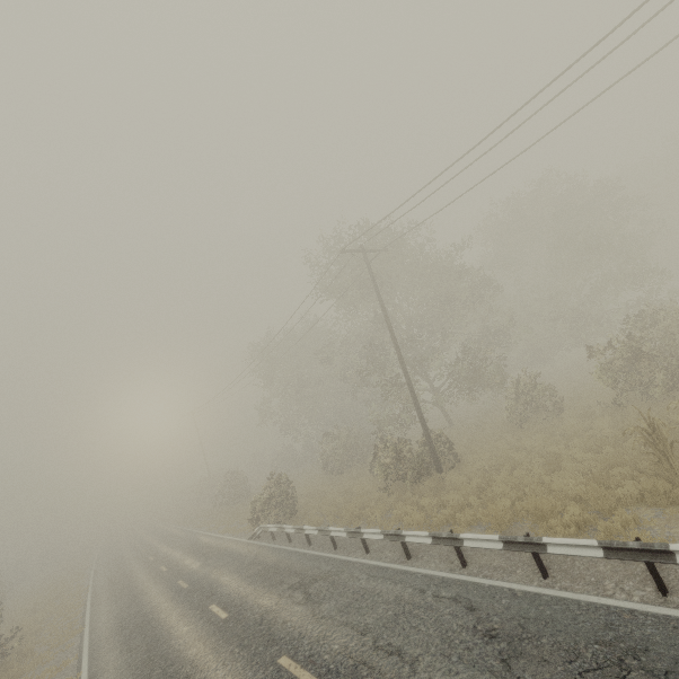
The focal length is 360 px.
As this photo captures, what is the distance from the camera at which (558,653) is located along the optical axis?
538cm

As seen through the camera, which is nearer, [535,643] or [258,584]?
[535,643]

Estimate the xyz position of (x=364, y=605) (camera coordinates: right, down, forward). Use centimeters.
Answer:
(60, 627, 867)

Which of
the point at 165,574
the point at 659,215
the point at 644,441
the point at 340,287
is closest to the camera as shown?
the point at 644,441

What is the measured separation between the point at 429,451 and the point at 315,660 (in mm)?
11528

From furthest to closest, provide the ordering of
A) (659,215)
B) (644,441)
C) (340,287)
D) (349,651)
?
1. (659,215)
2. (340,287)
3. (644,441)
4. (349,651)

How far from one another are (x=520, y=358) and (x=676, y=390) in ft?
65.7

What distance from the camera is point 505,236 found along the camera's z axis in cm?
3170

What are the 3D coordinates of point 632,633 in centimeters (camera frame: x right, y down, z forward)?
(416, 417, 526)

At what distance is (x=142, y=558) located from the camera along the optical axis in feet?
86.5

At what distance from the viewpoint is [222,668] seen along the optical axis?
332 inches

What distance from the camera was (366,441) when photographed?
31415 millimetres

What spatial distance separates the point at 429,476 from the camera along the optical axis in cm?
1773

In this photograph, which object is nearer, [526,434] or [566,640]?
[566,640]

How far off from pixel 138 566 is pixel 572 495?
26.6 m

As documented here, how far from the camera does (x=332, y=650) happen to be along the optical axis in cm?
747

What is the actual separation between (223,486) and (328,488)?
1487cm

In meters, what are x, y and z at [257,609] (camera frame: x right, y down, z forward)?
(-2.38, 7.86, 10.66)

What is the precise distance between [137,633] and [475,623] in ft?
40.9

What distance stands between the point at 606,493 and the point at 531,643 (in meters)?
4.69

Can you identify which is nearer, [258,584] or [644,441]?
[644,441]
